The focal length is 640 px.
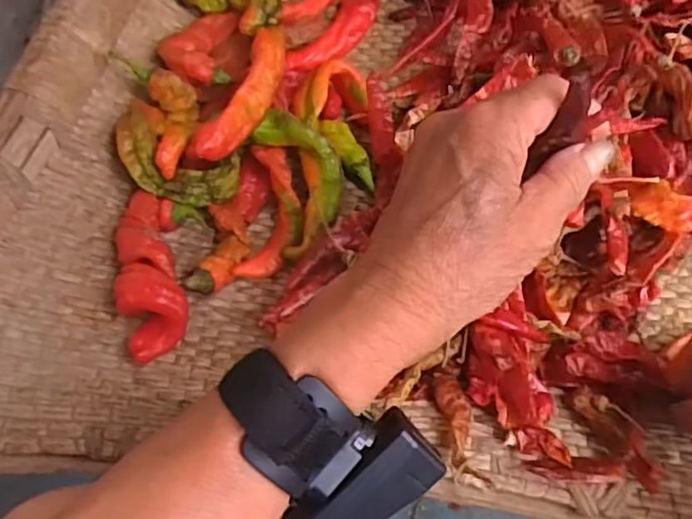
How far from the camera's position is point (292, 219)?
41.4 cm

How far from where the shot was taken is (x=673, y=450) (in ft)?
1.088

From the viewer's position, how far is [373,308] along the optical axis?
0.226 metres

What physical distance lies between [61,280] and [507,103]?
263mm

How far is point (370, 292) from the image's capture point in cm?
22.9

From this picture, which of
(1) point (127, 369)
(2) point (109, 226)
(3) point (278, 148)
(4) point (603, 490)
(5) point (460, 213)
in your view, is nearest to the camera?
(5) point (460, 213)

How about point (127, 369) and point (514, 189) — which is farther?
point (127, 369)

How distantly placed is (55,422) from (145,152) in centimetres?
16.3

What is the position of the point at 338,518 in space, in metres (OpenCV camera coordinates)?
(-0.003, 0.099, 0.246)

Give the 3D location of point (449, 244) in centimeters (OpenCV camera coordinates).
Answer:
(3.7, -0.5, 23.0)

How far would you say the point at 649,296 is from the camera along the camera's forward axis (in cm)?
38.6

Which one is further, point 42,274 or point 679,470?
point 42,274

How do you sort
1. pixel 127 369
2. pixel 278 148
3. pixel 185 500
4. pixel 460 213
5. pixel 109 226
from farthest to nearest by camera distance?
pixel 278 148
pixel 109 226
pixel 127 369
pixel 460 213
pixel 185 500

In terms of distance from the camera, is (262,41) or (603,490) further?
(262,41)

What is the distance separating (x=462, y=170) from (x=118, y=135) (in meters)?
0.243

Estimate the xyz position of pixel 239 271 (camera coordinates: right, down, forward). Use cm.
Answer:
(-6.4, 0.7, 38.4)

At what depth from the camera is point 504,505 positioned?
1.046 ft

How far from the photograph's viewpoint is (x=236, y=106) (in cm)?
40.1

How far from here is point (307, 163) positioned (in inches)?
16.97

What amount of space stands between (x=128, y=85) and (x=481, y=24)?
24.7 cm

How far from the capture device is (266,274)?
0.392 m

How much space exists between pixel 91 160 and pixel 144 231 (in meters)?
0.068

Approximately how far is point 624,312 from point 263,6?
0.310m
